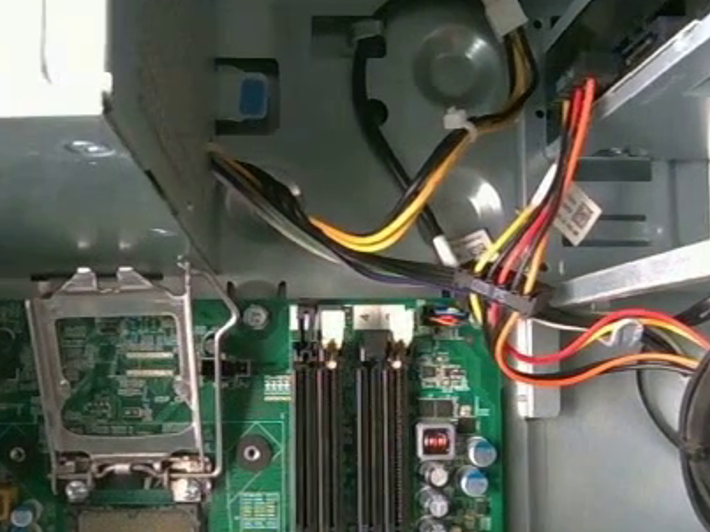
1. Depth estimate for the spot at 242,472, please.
Estimated at 0.215 m.
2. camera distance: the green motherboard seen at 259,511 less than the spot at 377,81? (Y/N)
Y
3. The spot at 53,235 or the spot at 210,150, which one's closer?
Looks like the spot at 53,235.
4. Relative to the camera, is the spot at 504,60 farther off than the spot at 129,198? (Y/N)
Y
